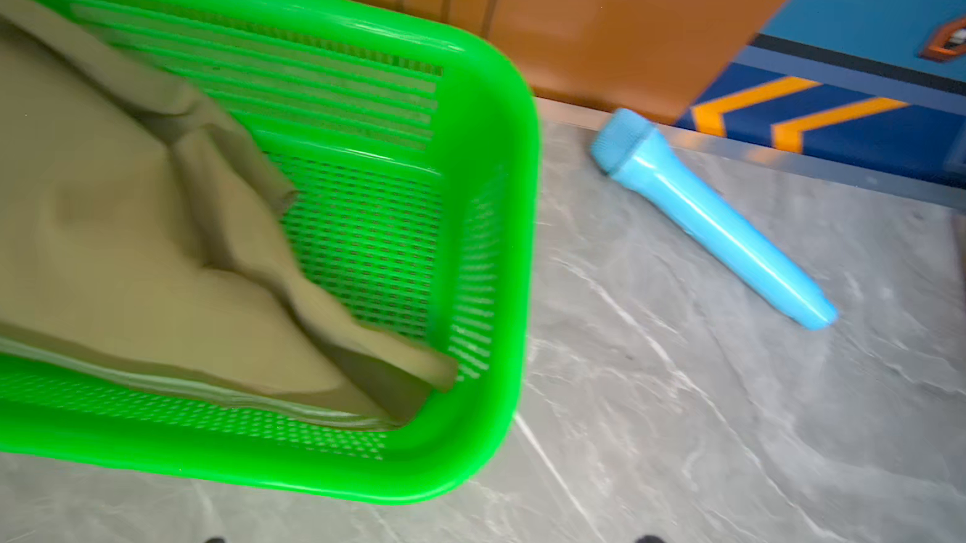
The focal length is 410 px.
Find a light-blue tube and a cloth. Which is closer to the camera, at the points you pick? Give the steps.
Light-blue tube: pixel (632, 153), depth: about 32.4 cm
Cloth: pixel (147, 228), depth: about 24.3 cm
Compare the depths: 24.3 < 32.4
Answer: cloth
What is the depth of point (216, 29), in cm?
26.9
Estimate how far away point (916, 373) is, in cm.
35.9
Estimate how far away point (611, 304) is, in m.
0.341
